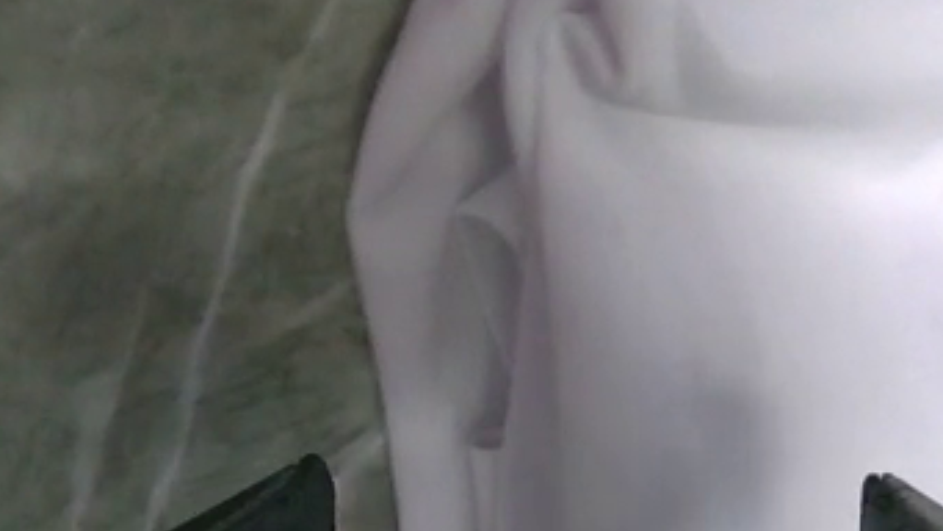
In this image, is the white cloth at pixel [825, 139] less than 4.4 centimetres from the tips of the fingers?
no
